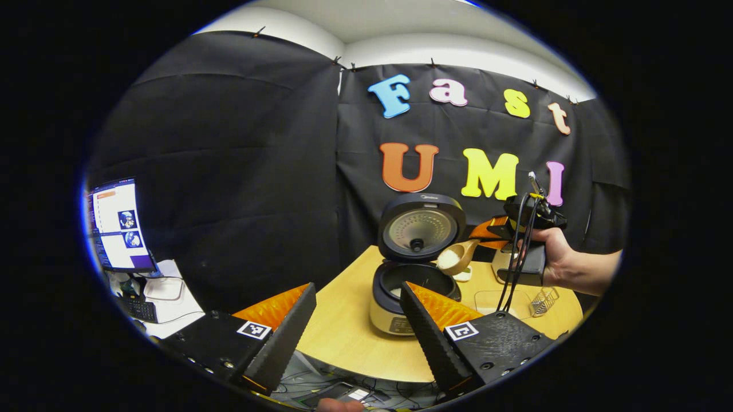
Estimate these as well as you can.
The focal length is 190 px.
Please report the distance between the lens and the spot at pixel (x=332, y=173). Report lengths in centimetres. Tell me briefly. From where the picture was taken, the spot at pixel (x=332, y=173) is about 101.5 cm away.
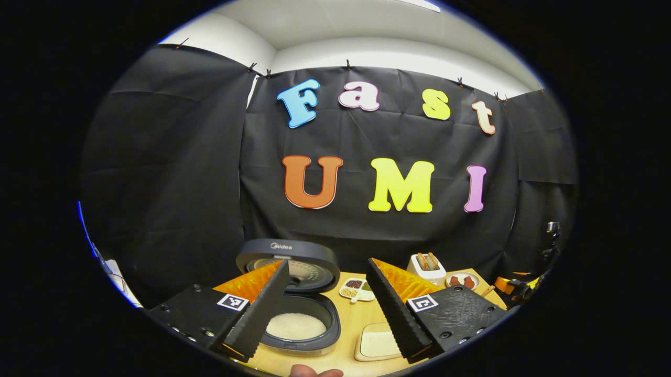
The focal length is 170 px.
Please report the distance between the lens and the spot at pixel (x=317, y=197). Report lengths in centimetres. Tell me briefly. From where the picture was taken, the spot at pixel (x=317, y=197) is about 83.2 cm away.
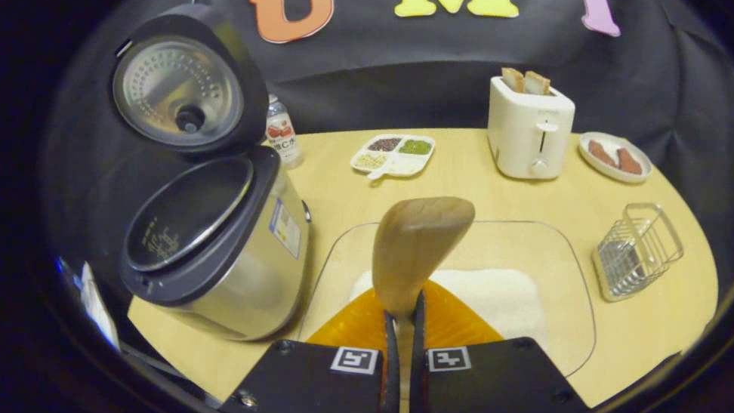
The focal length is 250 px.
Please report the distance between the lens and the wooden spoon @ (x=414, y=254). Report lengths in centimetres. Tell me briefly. From where the picture was taken, the wooden spoon @ (x=414, y=254) is about 8.5 cm away.
